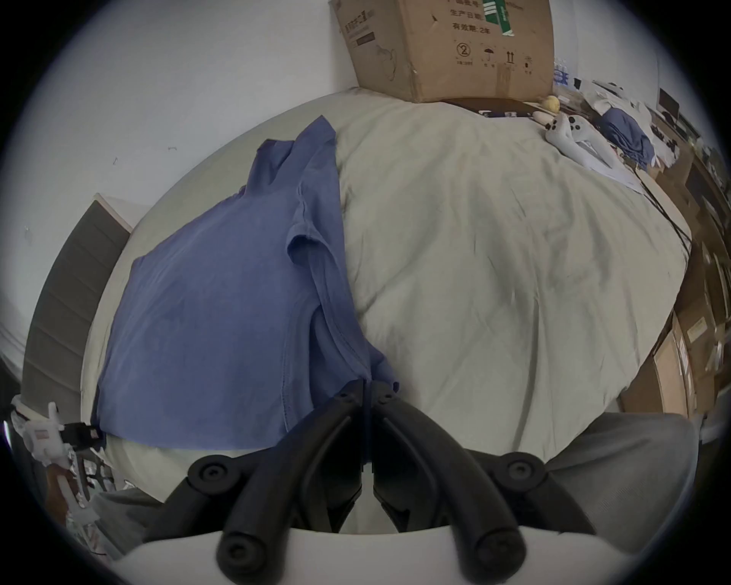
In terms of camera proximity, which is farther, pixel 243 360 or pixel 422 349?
pixel 243 360

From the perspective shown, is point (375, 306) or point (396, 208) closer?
point (375, 306)

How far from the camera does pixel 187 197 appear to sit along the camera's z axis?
0.43 m

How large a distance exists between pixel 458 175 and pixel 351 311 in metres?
0.18

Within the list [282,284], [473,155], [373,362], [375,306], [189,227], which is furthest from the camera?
[189,227]

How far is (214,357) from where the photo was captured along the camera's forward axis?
0.17 m

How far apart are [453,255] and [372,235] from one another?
0.227ft

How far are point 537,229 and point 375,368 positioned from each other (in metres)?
0.18

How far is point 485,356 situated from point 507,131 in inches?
14.50

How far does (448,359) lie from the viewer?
12.1 cm

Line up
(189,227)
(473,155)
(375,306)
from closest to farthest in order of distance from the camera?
1. (375,306)
2. (473,155)
3. (189,227)

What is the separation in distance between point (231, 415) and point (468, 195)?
0.29 meters

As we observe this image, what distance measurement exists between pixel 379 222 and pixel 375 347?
0.360ft

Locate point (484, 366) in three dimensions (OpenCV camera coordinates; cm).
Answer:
(7.2, 4.4, 11.4)

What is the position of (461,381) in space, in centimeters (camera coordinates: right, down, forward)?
(5.7, 5.2, 11.3)

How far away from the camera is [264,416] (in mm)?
135

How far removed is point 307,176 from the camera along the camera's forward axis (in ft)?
0.78

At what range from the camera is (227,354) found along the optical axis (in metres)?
0.17

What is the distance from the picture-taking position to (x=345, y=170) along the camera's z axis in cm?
24.3

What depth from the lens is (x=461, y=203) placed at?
0.581ft

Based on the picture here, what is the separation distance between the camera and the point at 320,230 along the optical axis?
0.19m

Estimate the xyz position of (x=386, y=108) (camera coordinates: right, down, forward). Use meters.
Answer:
(0.048, -0.418, 0.373)

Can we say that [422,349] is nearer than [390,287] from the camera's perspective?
Yes
